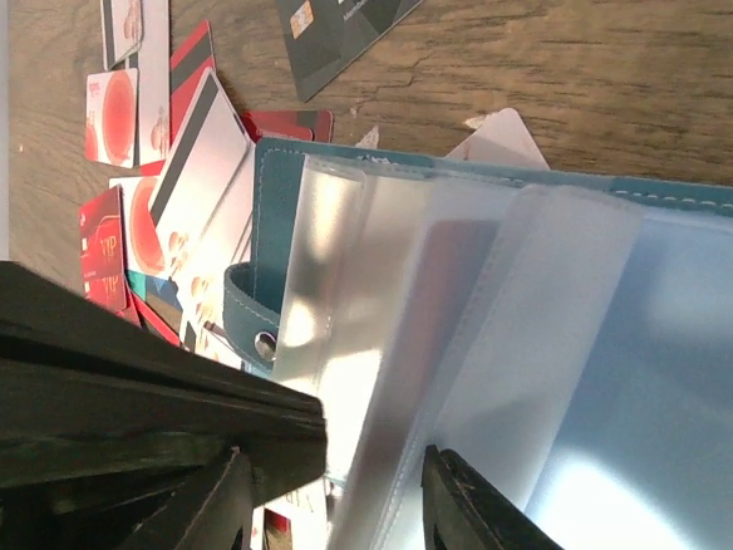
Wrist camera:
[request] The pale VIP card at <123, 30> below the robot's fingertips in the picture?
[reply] No.
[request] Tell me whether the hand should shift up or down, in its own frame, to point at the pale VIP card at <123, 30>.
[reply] Up.
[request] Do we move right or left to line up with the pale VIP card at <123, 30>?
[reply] Left.
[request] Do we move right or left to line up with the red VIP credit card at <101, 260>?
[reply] Left.
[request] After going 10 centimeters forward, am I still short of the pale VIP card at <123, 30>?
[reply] Yes.
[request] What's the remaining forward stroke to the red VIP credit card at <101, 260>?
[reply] About 0.23 meters.
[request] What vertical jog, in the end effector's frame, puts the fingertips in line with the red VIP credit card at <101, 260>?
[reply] Down: 0.04 meters.
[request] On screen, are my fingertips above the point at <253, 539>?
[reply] Yes.
